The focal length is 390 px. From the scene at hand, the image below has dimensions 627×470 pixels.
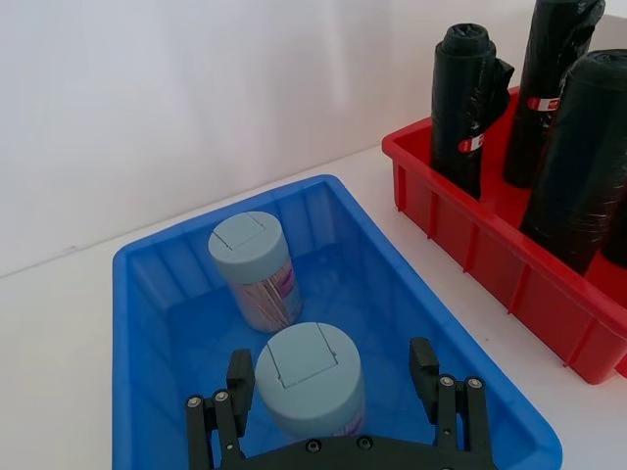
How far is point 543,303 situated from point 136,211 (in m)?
0.366

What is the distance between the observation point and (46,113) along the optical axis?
1.024 feet

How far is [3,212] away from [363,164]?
0.356 m

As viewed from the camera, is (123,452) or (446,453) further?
(123,452)

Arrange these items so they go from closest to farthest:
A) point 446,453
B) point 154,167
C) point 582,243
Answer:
point 446,453
point 582,243
point 154,167

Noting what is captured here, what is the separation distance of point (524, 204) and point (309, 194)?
0.658 ft

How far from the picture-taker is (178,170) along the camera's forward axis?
0.388 metres

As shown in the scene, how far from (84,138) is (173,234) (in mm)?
135

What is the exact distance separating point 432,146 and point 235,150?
202 millimetres

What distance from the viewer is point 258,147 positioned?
1.339 feet

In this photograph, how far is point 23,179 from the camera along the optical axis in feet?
1.095

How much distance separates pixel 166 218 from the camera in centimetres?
41.3

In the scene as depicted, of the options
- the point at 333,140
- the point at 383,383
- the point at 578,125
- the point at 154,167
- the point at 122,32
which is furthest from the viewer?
the point at 333,140

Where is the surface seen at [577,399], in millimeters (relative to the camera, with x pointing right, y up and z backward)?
(154, -100, -225)

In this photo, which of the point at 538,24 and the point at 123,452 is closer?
the point at 123,452

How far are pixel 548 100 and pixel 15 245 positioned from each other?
48.5 centimetres

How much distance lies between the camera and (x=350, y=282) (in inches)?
12.24

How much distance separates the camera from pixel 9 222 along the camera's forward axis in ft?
1.146

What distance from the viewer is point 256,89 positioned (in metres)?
0.372

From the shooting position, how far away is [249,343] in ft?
0.932

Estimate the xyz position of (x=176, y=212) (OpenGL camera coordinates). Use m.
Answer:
(-0.149, 0.018, -0.414)

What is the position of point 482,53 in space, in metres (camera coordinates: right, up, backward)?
(0.104, 0.110, -0.239)

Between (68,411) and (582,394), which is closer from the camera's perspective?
(582,394)
